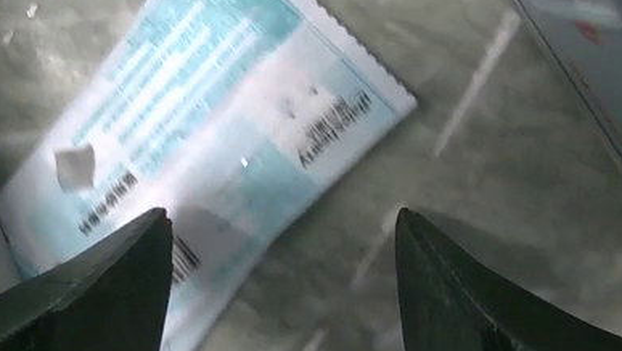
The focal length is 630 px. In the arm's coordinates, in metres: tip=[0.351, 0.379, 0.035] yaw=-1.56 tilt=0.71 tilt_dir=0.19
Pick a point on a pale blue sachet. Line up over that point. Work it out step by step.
Pale blue sachet: at (212, 124)
Spot straight below the gripper: (284, 220)
Gap right in the picture ≈ -0.017 m
Gap up in the picture ≈ 0.023 m
Picture right, in the arm's axes = (cos(yaw), sin(yaw)) = (cos(-1.56), sin(-1.56)) = (0.011, -1.000)
Picture up, in the arm's axes = (-sin(yaw), cos(yaw)) = (1.000, 0.011)
Move = gap right * picture right + gap up * picture up = -0.017 * (0.011, -1.000) + 0.023 * (1.000, 0.011) = (0.023, 0.017) m
Target = tip + move = (0.351, 0.379) + (0.023, 0.017) = (0.374, 0.396) m
Length of the move = sqrt(0.023^2 + 0.017^2) = 0.029 m
Lined up before the move (within 0.02 m)? 0.029 >= 0.02, so no
